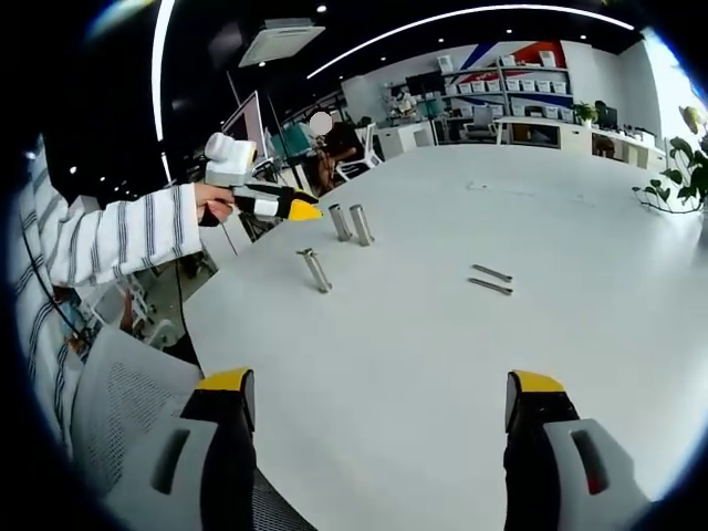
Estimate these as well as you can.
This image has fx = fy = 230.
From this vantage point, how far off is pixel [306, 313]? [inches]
11.2 inches.

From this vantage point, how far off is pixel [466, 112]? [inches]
155.9 inches.

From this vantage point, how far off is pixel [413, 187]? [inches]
21.6 inches.

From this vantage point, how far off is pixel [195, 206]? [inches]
9.8 inches.

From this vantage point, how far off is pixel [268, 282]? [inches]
14.8 inches.

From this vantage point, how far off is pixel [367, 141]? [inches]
82.4 inches.

